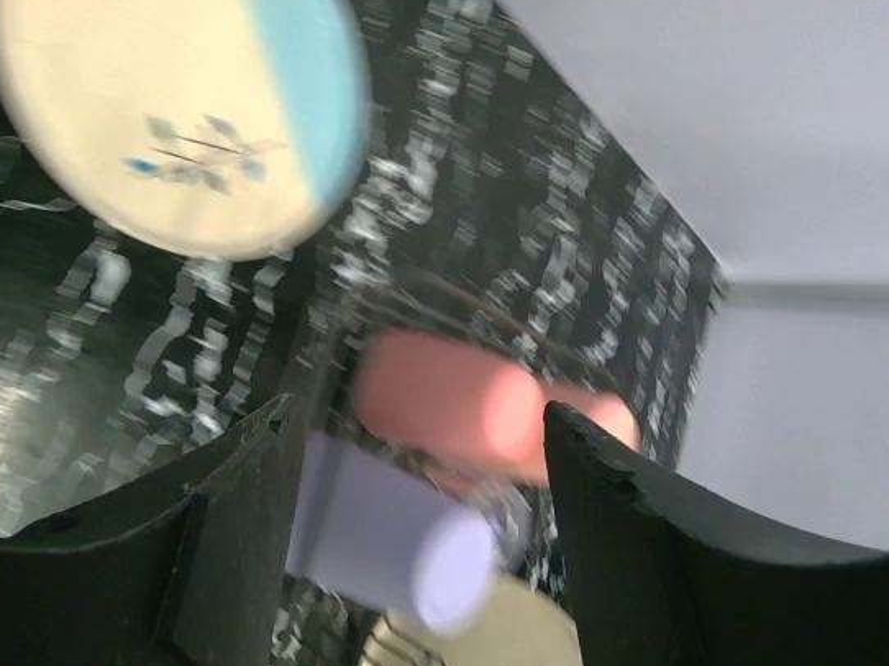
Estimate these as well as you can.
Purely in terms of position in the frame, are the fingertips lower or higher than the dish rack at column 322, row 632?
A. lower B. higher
B
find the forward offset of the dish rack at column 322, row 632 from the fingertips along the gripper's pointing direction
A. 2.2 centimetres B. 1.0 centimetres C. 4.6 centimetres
C
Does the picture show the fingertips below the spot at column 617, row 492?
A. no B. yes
A
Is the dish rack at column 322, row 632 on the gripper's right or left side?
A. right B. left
B
